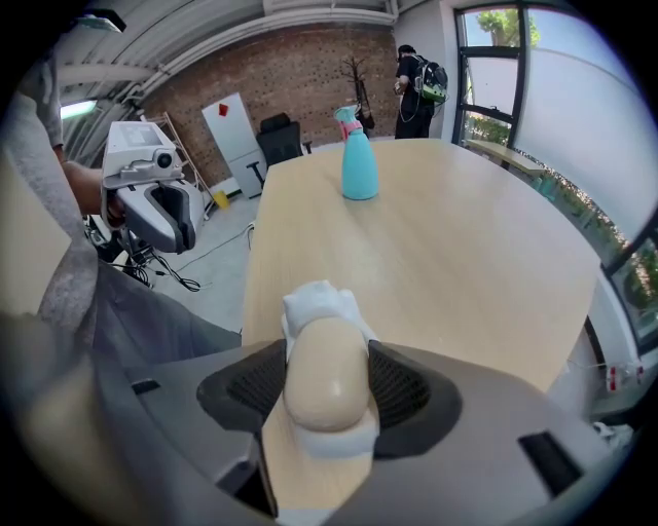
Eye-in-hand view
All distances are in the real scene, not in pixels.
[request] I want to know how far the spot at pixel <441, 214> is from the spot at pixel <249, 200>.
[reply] ~2.66 metres.
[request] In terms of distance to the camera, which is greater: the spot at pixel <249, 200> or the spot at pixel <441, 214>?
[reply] The spot at pixel <249, 200>.
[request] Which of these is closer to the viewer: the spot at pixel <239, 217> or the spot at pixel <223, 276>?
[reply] The spot at pixel <223, 276>.
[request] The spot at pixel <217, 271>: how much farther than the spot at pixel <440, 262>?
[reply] ~1.24 metres.
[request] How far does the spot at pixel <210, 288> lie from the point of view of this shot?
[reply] ~1.33 metres.
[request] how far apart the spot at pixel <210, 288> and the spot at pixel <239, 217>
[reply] ~1.15 metres.
